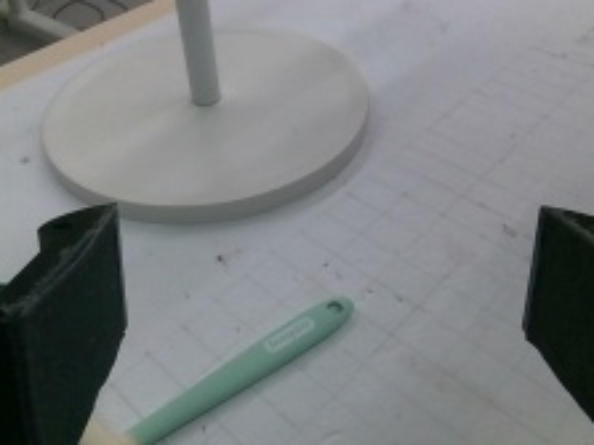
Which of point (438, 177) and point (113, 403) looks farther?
point (438, 177)

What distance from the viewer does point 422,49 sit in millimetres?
433

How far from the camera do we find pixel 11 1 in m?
1.691

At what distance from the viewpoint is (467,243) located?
291mm

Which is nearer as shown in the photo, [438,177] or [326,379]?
[326,379]

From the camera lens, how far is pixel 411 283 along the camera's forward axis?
0.895ft

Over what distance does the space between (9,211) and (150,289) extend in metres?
0.105

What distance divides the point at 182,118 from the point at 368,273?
158 mm

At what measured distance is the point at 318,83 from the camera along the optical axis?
1.244 feet

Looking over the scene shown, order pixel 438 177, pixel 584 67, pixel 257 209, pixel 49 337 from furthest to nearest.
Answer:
pixel 584 67, pixel 438 177, pixel 257 209, pixel 49 337

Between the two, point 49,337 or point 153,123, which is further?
point 153,123

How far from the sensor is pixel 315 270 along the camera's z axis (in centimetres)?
28.0

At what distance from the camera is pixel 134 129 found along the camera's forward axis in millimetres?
348

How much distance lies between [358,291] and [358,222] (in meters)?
0.046

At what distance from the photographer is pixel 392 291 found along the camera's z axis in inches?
10.61

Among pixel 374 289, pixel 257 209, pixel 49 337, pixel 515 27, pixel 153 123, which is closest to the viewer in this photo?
pixel 49 337

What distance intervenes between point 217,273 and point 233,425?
0.078 metres

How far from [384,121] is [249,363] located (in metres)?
0.194

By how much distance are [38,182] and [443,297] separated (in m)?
0.234

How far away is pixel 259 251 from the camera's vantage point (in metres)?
0.288

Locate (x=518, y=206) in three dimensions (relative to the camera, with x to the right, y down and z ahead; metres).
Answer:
(0.116, -0.009, 0.310)

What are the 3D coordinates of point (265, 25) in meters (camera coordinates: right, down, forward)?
(-0.027, -0.161, 0.466)

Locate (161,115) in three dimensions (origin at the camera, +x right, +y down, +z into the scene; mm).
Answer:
(-86, -67, 358)
